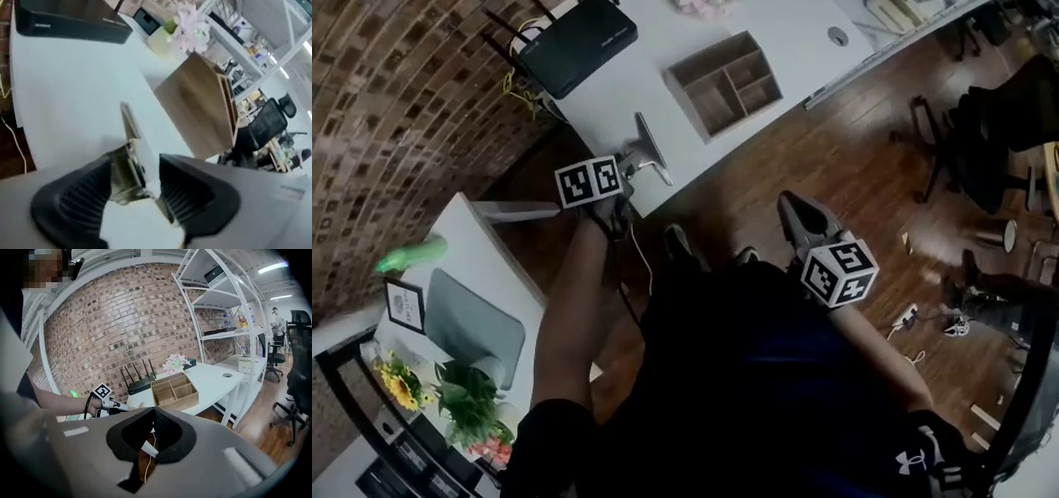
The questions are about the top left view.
spatial distance the spot at pixel (153, 79) to the table located at (61, 90):
20.9 cm
sensor-to-table located at (61, 90) distance:
12.8 cm
the spot at pixel (115, 124) depth estimate:
16.6 cm
camera range to the spot at pixel (153, 79):
29.8 cm
camera range to the spot at pixel (158, 39):
37.4 cm
the spot at pixel (65, 86) depth:
13.3 cm
real distance the spot at pixel (65, 86) to the spot at pixel (88, 6):
20.5 cm
the spot at pixel (132, 65) camera range:
26.4 cm
